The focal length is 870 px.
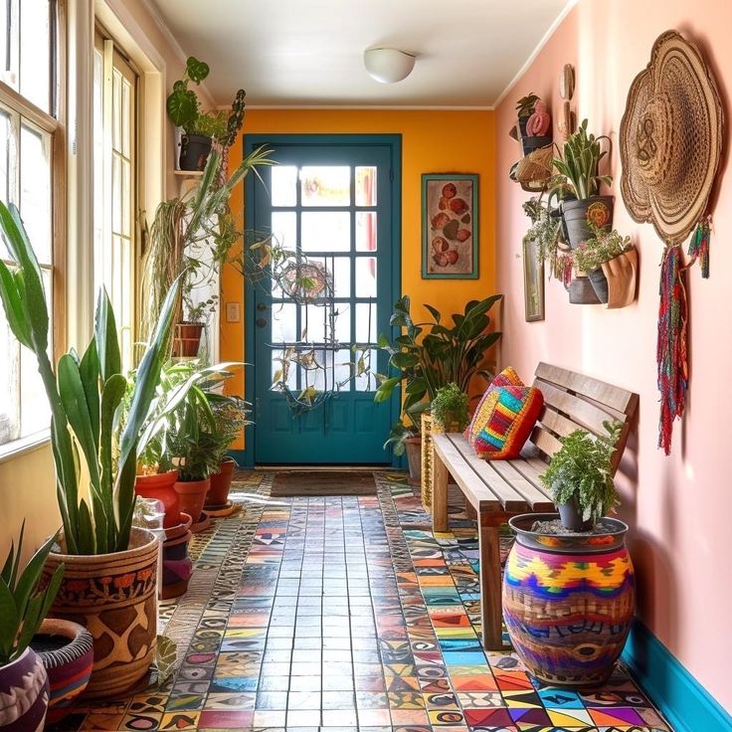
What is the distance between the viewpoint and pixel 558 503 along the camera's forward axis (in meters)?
2.67

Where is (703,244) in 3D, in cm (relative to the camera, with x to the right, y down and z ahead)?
(92, -33, 235)

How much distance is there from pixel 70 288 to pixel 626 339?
79.4 inches

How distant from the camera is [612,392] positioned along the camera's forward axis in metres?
3.16

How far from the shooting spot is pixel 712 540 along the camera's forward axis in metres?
2.30

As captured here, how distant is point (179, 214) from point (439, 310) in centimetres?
253

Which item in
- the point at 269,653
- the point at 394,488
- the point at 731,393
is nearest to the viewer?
the point at 731,393

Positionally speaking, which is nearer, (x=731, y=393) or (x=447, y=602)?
(x=731, y=393)

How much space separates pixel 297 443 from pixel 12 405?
3.56 meters

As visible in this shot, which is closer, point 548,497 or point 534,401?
point 548,497

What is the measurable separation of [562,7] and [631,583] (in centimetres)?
281

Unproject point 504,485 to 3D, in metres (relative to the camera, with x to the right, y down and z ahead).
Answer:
(0.52, 0.45, 3.25)

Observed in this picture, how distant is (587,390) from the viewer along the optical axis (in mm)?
3486

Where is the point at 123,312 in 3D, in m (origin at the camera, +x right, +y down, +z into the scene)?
(-1.18, -0.26, 4.21)

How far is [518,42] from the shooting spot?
468 centimetres

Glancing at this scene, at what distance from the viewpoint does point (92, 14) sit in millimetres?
3268

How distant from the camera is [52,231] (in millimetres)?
3094

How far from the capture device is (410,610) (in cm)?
333

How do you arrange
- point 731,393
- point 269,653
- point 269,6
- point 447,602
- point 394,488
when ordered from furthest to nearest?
point 394,488
point 269,6
point 447,602
point 269,653
point 731,393

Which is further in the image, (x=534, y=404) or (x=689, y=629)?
(x=534, y=404)

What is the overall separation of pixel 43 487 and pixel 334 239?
3616mm

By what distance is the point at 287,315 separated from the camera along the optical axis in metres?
6.19

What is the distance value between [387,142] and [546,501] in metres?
3.77
